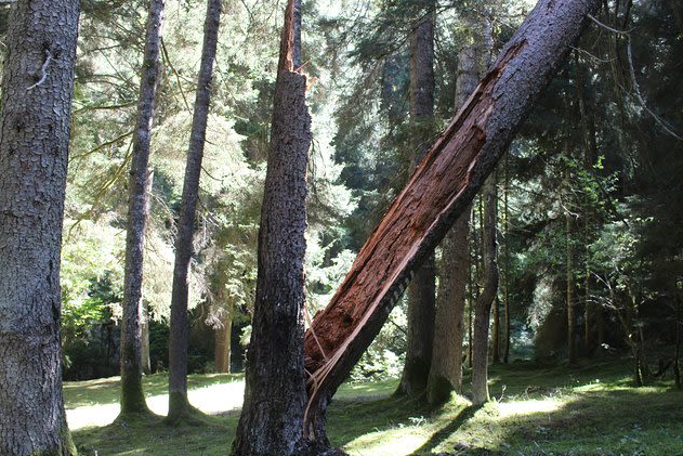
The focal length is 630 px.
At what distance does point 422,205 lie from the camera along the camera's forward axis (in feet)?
15.1

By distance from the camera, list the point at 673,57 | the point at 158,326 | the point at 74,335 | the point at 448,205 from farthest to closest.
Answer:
the point at 158,326
the point at 74,335
the point at 673,57
the point at 448,205

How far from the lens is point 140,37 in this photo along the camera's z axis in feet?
44.7

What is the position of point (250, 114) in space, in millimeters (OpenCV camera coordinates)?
(-2262, -2828, 15841)

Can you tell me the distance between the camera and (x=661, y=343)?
52.7ft

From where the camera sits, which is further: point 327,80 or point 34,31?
point 327,80

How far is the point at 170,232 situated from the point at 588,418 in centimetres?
1179

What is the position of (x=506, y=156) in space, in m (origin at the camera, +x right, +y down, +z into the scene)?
(2.78, -1.20, 10.70)

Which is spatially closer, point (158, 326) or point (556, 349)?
point (556, 349)

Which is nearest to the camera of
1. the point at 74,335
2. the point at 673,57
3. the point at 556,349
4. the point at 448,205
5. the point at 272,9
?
the point at 448,205

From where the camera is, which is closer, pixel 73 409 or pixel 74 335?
pixel 73 409

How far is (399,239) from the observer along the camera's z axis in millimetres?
4641

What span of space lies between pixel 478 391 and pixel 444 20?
7223 mm

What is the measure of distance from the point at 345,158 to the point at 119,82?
674 inches

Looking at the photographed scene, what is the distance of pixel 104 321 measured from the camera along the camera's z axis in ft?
85.6

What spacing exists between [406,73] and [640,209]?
18.1m

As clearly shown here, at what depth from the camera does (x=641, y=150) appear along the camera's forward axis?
21.1 feet

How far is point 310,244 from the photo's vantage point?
17.8m

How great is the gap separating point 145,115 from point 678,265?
30.6 ft

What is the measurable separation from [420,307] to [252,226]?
302 inches

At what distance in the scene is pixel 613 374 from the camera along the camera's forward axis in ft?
46.5

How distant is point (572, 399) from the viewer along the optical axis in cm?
1029

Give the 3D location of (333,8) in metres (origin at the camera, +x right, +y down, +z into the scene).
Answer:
(-0.17, -5.07, 14.72)
